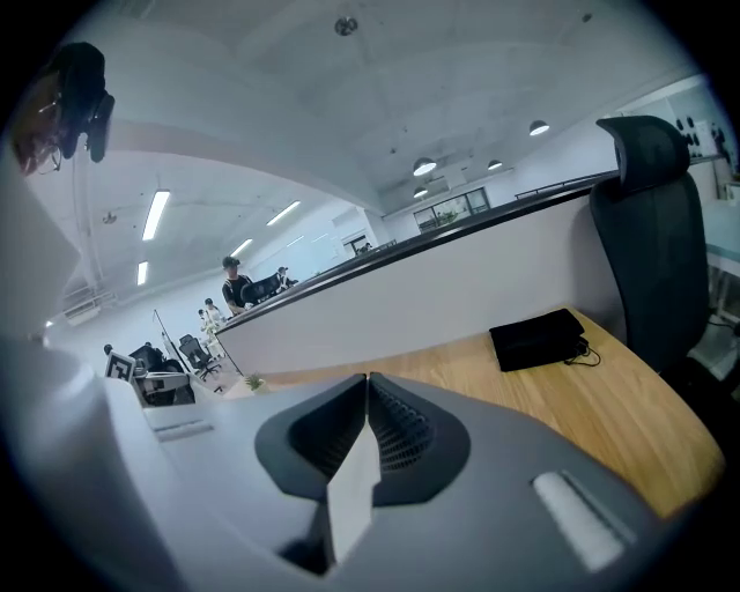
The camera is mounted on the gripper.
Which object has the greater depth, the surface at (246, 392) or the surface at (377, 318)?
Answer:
surface at (246, 392)
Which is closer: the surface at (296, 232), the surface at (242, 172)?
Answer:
surface at (242, 172)
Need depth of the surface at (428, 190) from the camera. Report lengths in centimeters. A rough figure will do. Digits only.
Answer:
544
